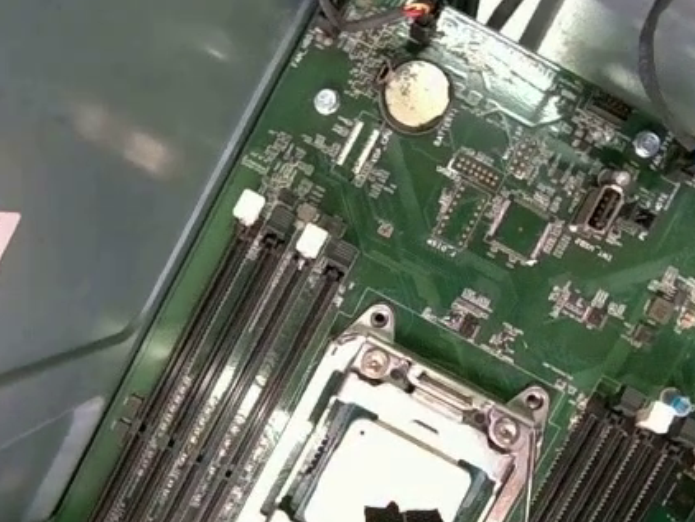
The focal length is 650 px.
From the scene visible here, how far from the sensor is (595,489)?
0.201m

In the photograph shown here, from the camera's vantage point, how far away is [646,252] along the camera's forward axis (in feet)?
0.668

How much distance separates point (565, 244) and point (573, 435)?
6.1 cm

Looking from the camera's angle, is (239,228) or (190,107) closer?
(190,107)

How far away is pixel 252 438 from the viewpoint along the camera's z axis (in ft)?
0.672

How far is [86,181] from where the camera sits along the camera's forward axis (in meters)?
0.124

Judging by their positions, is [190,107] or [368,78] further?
[368,78]

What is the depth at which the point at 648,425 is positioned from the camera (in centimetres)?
18.8

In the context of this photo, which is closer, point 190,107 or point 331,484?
point 190,107

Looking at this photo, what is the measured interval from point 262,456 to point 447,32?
146mm

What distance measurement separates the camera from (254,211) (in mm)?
189

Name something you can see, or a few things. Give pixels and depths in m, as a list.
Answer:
- cpu [368,468]: 0.199 m
- cover [404,374]: 0.203 m

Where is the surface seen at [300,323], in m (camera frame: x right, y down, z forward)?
(-0.015, 0.020, 0.204)

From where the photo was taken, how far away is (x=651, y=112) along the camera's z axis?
21.2 centimetres

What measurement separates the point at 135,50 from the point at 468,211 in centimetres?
11.8

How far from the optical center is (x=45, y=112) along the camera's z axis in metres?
0.099

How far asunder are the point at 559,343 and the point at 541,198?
1.83 inches

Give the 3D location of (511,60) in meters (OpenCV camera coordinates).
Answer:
(0.051, -0.063, 0.204)
